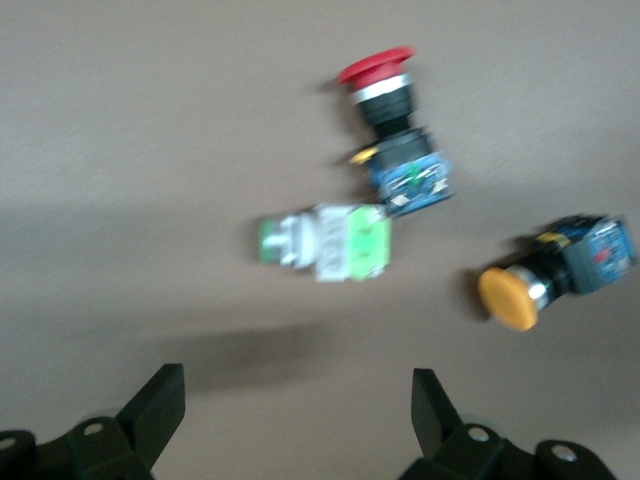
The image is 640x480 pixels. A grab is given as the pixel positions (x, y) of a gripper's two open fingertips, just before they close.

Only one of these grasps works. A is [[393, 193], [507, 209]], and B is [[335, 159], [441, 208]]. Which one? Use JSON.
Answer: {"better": "B", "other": "finger_hits_object"}

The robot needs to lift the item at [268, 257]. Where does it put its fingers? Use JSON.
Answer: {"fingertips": [[326, 162], [438, 224]]}

